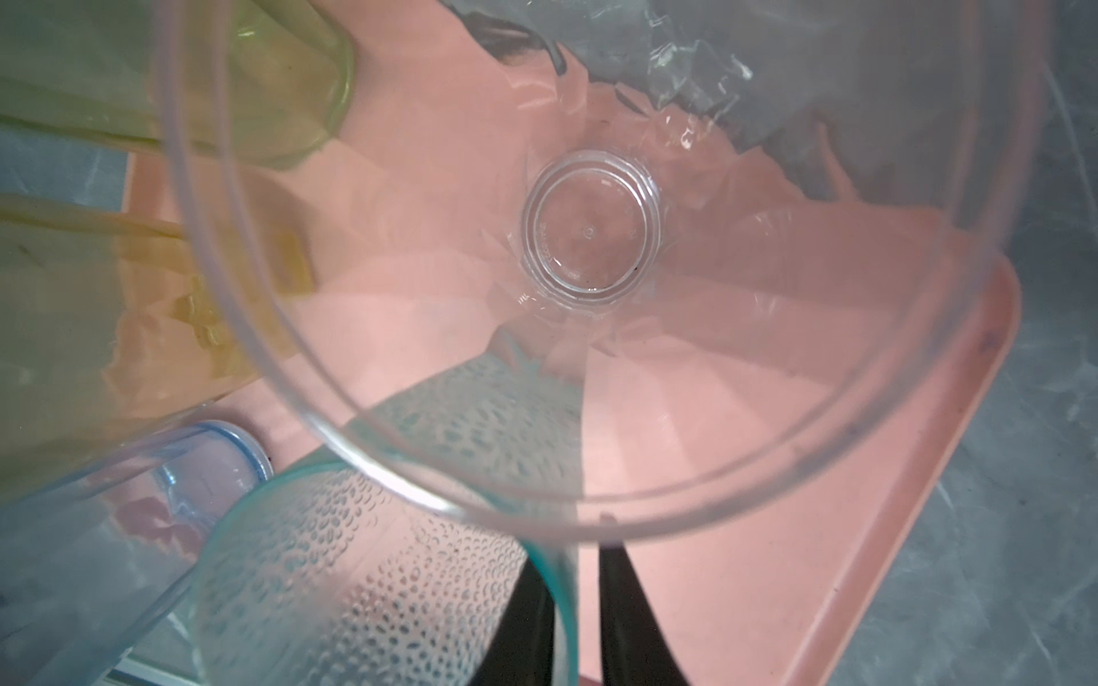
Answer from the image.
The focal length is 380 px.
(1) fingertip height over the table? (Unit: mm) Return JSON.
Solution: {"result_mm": 97}
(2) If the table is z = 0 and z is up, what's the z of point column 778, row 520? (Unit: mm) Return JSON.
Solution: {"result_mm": 0}
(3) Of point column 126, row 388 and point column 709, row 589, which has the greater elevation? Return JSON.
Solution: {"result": "point column 126, row 388"}
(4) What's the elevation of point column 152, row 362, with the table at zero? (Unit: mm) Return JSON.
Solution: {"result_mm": 73}
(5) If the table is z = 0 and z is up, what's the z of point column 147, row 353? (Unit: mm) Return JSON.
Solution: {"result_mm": 73}
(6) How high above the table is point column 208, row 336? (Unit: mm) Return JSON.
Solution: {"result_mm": 55}
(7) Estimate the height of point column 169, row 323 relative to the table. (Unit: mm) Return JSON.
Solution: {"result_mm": 67}
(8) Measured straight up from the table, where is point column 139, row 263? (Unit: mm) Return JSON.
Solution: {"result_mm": 69}
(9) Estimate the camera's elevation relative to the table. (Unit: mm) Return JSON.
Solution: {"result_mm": 181}
